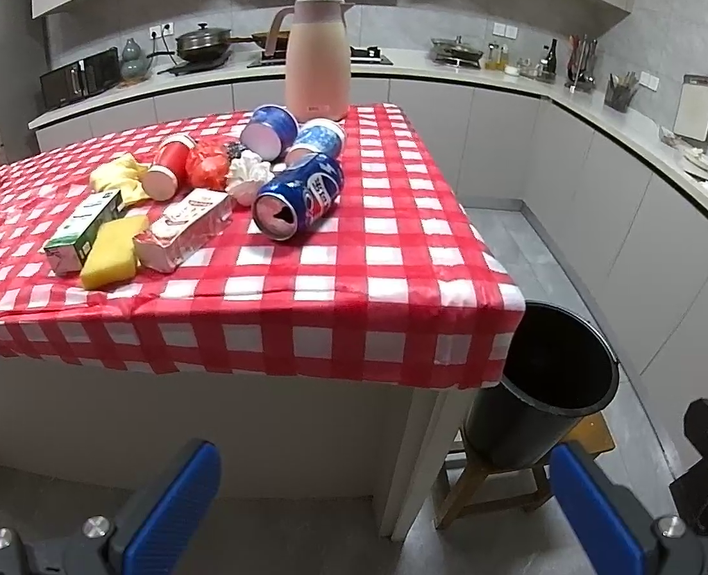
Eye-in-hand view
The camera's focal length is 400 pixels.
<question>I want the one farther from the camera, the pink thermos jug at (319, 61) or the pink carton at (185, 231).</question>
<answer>Comparing how far the pink thermos jug at (319, 61) and the pink carton at (185, 231) are from the camera, the farther is the pink thermos jug.</answer>
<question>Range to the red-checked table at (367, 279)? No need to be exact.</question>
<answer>The red-checked table at (367, 279) appears at a camera distance of 345 mm.</answer>
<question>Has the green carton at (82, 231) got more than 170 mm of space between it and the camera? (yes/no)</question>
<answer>Yes.</answer>
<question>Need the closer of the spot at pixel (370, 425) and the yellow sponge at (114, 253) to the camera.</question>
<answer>Between the spot at pixel (370, 425) and the yellow sponge at (114, 253), the one that comes first in depth is the yellow sponge at (114, 253).</answer>
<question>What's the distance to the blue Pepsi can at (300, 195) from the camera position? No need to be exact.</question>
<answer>Relative to the camera, the blue Pepsi can at (300, 195) sits at a depth of 369 mm.</answer>
